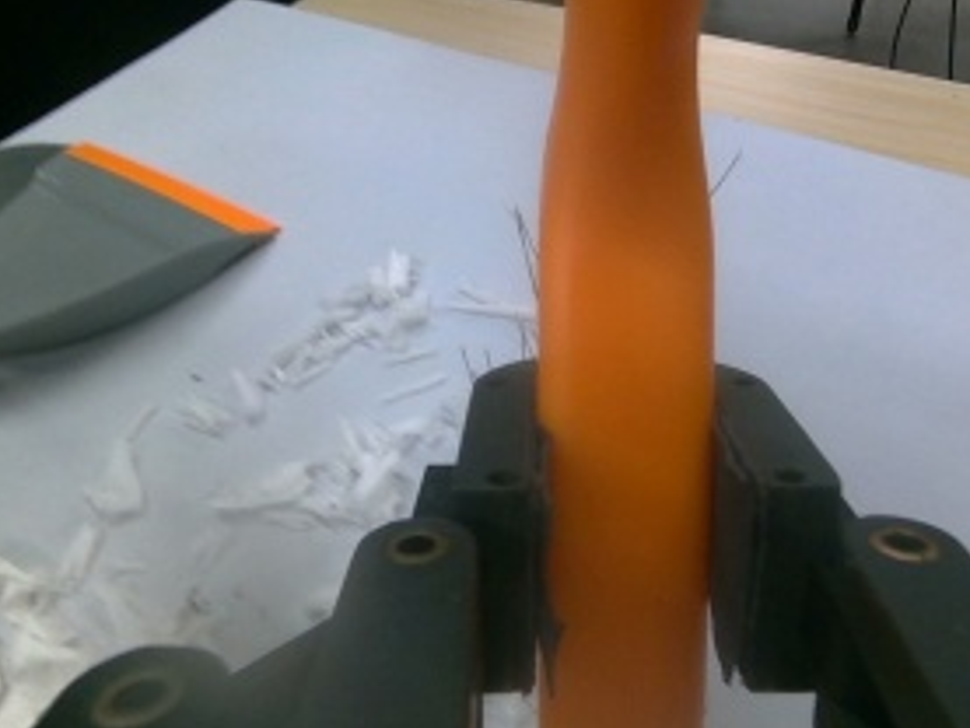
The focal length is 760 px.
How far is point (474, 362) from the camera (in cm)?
28.8
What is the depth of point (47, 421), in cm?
30.2
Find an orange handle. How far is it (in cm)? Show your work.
Pixel: (625, 208)
Endpoints: (541, 378), (712, 378)
Size in the image = 712 − 541 = 171 px
Physical size ≈ 2.0 cm
Depth = focal length × physical size ÷ size in the image = 760 × 2.0 ÷ 171 = 8.9 cm
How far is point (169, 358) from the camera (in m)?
0.32
